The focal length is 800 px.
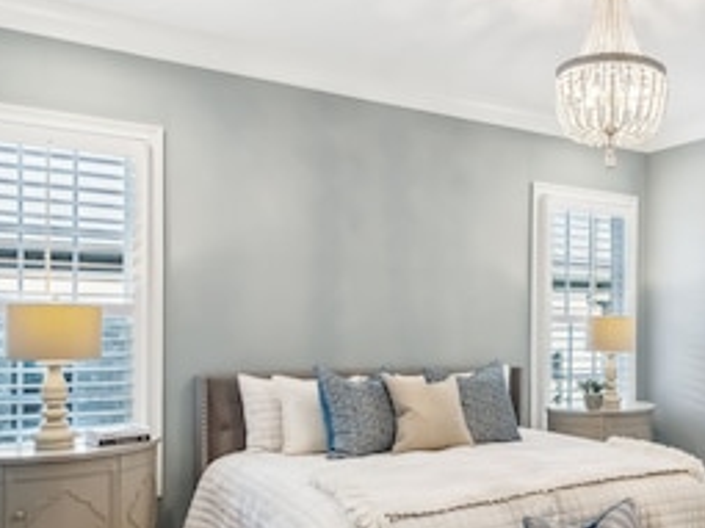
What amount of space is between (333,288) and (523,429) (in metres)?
1.39

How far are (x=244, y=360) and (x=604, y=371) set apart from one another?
2.36 meters

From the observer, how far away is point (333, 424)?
3911 millimetres

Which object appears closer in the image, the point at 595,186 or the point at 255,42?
the point at 255,42

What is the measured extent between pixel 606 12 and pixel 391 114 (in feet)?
6.94

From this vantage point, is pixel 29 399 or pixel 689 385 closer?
pixel 29 399

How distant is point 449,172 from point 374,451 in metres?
1.91

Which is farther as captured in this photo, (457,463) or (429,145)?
(429,145)

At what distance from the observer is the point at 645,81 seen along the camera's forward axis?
8.84 feet

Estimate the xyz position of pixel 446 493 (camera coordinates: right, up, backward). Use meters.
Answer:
(0.33, -0.82, -2.79)

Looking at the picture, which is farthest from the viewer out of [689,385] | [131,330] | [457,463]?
[689,385]

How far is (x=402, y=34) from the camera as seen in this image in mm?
4095

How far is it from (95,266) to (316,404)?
1201 mm

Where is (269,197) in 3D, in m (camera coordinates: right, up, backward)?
(-0.39, 0.33, -4.56)

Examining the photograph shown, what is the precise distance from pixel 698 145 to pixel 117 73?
3.48 meters

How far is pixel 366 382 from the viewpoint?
4.09 metres

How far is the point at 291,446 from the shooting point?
3968 millimetres

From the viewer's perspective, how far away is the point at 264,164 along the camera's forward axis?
15.0 feet

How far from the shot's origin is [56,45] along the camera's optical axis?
4262 millimetres

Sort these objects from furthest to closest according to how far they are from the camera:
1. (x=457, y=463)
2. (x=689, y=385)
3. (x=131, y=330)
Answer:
(x=689, y=385) → (x=131, y=330) → (x=457, y=463)

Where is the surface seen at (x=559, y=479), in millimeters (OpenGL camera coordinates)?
(790, -831, -2930)

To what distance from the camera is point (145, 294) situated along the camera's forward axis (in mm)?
4229

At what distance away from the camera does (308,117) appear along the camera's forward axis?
15.3ft
